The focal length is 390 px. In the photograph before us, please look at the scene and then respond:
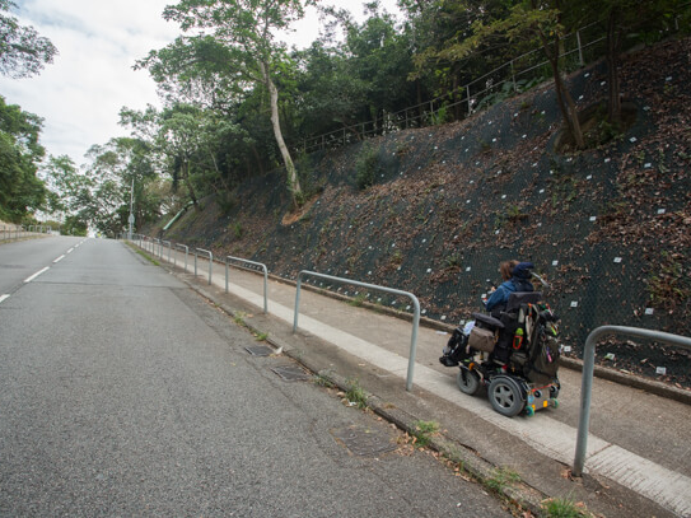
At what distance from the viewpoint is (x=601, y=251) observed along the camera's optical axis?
19.5 feet

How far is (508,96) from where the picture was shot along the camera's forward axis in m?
12.6

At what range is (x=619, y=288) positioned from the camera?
5386mm

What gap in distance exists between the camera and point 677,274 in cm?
490

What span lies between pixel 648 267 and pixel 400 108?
16705 mm

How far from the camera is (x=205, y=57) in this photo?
1730cm

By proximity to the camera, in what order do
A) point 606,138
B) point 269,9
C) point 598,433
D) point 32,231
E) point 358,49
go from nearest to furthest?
point 598,433, point 606,138, point 269,9, point 358,49, point 32,231

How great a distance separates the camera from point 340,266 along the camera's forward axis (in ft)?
39.6

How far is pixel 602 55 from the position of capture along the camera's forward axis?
9827 mm

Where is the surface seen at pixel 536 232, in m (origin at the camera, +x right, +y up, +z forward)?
(3.58, 0.50, 7.28)

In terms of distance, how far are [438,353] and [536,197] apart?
4.23 meters

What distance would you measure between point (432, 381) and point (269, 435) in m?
2.18

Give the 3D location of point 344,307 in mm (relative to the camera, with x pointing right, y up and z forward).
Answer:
(-27, -1158, 9337)

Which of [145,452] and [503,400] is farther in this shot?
[503,400]

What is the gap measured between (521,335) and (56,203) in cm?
8423

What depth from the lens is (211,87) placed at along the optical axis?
25.6 metres

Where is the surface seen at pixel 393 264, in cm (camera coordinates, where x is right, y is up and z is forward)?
(125, -13, 1000)

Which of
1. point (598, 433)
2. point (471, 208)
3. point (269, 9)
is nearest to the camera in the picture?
point (598, 433)

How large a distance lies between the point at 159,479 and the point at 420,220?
29.3 ft

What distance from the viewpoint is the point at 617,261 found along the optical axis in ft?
18.5

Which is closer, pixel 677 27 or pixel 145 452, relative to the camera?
pixel 145 452

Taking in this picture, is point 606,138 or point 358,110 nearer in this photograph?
point 606,138

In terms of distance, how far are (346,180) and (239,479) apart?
1559cm
